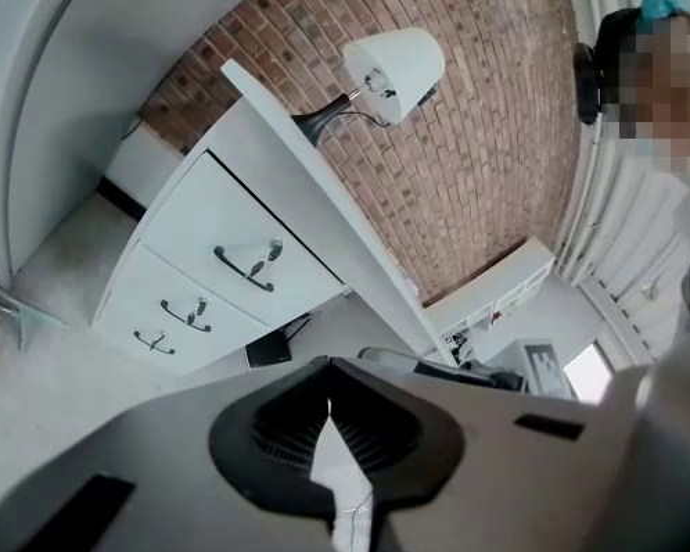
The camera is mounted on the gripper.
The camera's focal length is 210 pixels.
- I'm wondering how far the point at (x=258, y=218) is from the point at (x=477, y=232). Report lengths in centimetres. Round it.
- My estimate is 156 cm.
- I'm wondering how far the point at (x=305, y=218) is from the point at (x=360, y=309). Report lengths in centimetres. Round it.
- My estimate is 84 cm.
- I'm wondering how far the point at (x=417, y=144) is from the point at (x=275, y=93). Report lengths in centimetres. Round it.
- My estimate is 62 cm.
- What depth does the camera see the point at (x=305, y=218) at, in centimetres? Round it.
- 28 cm.
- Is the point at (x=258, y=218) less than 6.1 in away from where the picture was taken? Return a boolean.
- False
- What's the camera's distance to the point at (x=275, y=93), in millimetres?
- Depth: 528 mm.
